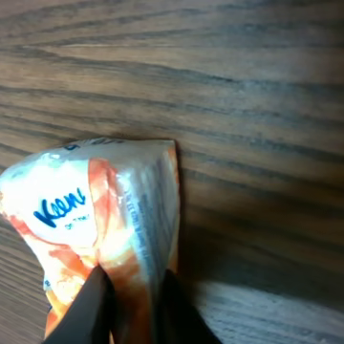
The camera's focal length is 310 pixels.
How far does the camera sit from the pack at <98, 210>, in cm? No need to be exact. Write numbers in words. Seven centimetres.
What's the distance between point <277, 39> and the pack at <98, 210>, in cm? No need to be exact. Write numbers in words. Five centimetres.
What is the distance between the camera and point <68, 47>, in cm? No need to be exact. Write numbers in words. Nine centimetres.
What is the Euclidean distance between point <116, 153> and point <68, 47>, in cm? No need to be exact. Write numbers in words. Four centimetres.
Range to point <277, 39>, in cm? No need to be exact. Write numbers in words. Seven centimetres.
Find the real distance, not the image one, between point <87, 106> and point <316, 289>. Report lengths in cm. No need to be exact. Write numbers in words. Eight centimetres.
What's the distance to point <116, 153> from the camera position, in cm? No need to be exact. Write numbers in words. Seven centimetres.
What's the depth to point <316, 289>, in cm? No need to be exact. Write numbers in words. Nine centimetres.
